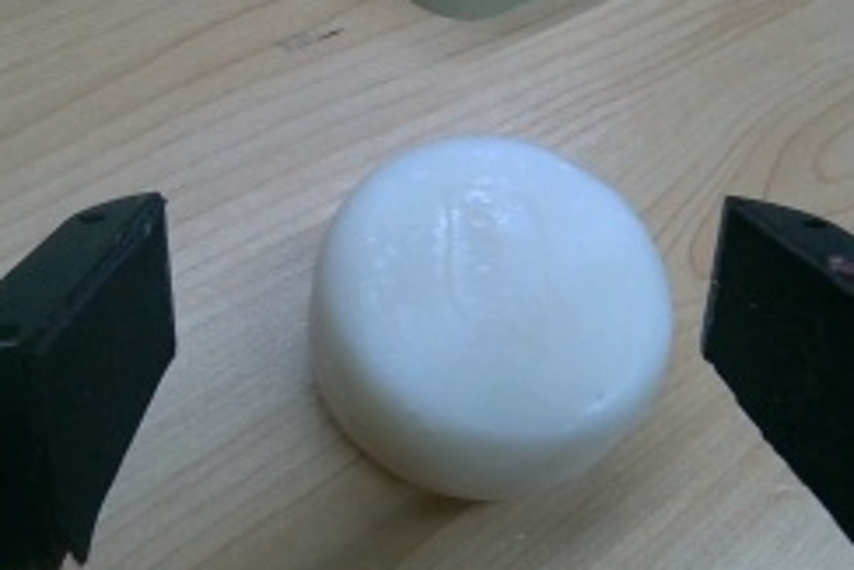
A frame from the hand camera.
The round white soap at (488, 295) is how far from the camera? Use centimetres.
12.9
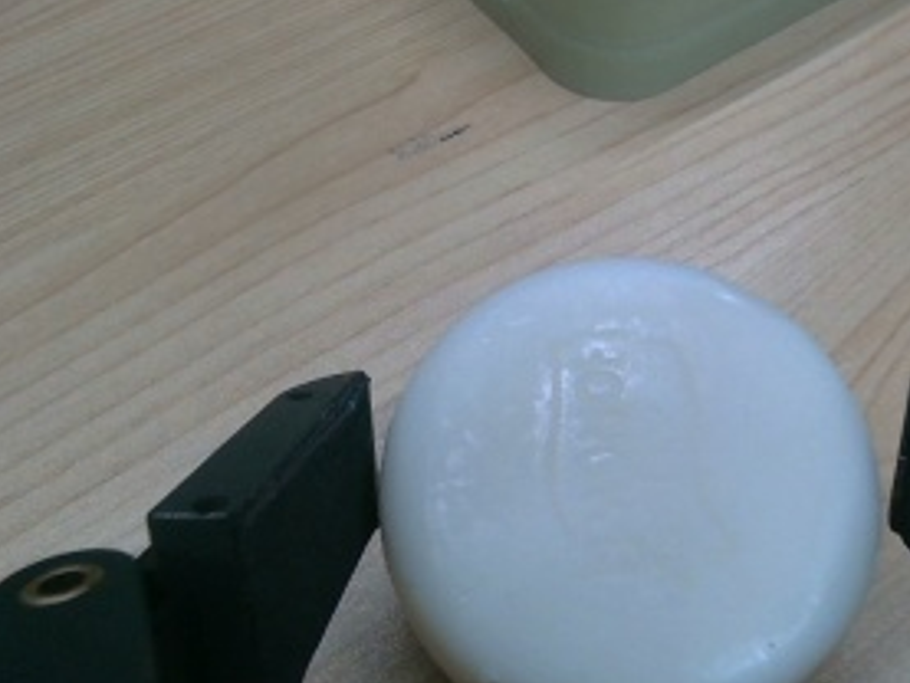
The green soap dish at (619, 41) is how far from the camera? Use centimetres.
14.9
